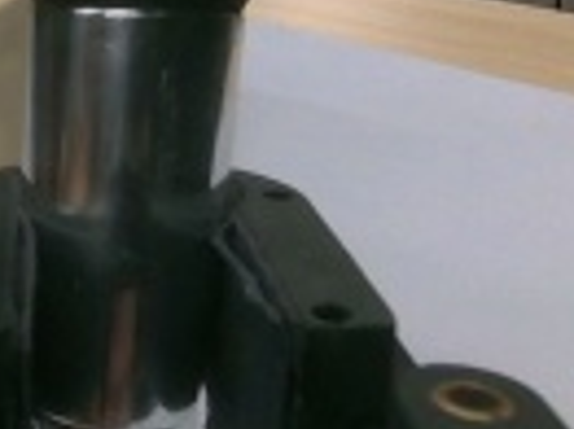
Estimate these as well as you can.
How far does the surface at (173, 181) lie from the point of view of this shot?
3.1 in

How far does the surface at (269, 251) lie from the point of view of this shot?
3.1 in

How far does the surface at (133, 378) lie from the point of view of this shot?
3.2 in

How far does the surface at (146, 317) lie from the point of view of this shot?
3.2 in

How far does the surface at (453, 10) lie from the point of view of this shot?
18.6 in

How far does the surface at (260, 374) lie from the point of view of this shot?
3.0 in

